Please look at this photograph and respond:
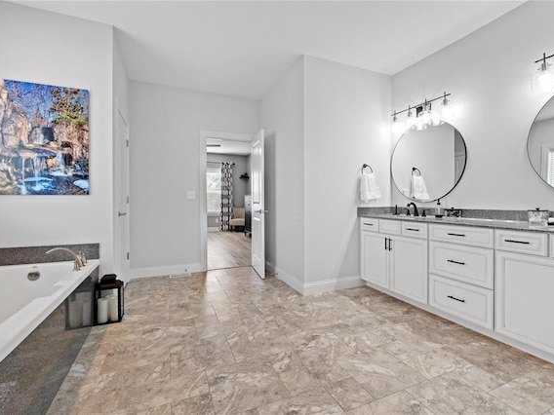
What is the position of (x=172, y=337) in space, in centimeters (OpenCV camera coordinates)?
(-81, 100, 216)

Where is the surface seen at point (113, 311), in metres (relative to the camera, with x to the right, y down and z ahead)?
(-1.40, 0.89, 2.40)

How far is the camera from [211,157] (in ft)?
30.0

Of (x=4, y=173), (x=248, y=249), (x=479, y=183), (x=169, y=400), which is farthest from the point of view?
(x=248, y=249)

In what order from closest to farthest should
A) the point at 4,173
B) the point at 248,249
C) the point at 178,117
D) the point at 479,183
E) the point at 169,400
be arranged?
1. the point at 169,400
2. the point at 4,173
3. the point at 479,183
4. the point at 178,117
5. the point at 248,249

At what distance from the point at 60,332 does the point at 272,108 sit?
3.38 m

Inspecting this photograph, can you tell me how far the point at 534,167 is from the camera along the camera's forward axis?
2.22 meters

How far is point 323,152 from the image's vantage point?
317cm

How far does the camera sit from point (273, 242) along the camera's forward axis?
4035mm

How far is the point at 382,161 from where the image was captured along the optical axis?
3548 millimetres

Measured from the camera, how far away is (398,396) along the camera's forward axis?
1.50 metres

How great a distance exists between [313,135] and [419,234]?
1.49 meters

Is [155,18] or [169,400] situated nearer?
[169,400]

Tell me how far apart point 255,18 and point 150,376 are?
9.38ft

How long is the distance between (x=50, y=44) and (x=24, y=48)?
0.18 metres

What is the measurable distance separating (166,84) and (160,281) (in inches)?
105

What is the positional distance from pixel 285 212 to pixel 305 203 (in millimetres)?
538

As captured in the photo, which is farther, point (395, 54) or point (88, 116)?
point (395, 54)

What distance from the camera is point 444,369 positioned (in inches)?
68.2

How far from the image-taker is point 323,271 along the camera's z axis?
320 cm

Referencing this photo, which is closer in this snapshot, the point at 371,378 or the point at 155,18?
the point at 371,378

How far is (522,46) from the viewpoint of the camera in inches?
90.1

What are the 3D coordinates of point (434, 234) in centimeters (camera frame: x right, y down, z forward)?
(141, 24, 249)
